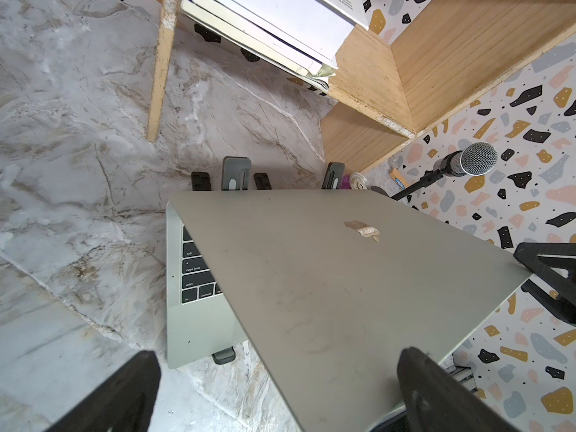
[request] What is the true 3D distance from the surface at (203, 225) to the surface at (461, 102)? Use millimetres. Don't use digits.
[reply] three hundred eighty-nine millimetres
[request] Identify the one closer to the camera: the surface at (186, 334) or the surface at (203, 225).
[reply] the surface at (203, 225)
[request] Is distance camera to the surface at (530, 148) smaller than 370 millimetres? Yes or no?
[reply] no
[request] Estimate how far the surface at (148, 149) lies from the surface at (87, 232) in the physical scene. Use millimetres. Don't use digits.
[reply] one hundred forty-five millimetres
[request] Find the real distance, not the image one, between the surface at (186, 334) and the surface at (530, 148). Use millimetres. Don't use digits.
[reply] eight hundred thirteen millimetres
[request] Depth estimate for the surface at (29, 133), please. Use millimetres. Don't use digits.
[reply] three hundred two millimetres
